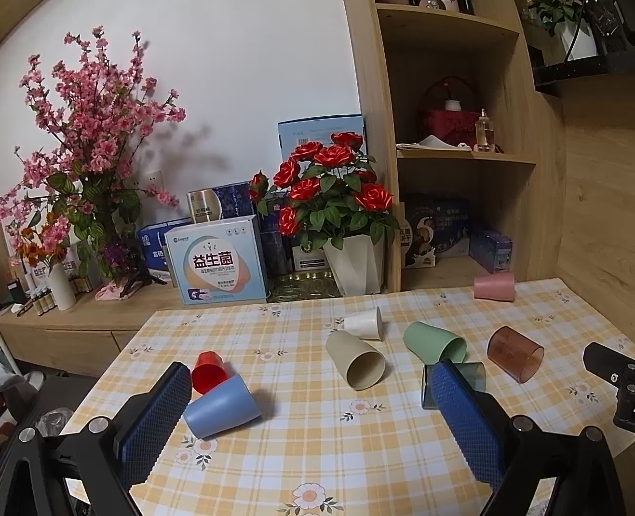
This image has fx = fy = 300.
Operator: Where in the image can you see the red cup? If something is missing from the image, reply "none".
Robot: (209, 370)
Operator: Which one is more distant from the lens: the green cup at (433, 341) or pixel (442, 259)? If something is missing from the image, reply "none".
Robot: pixel (442, 259)
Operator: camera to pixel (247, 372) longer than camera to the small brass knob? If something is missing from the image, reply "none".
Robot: none
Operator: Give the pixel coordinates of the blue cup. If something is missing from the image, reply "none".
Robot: (221, 411)
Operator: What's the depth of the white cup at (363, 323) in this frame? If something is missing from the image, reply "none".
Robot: 545 millimetres
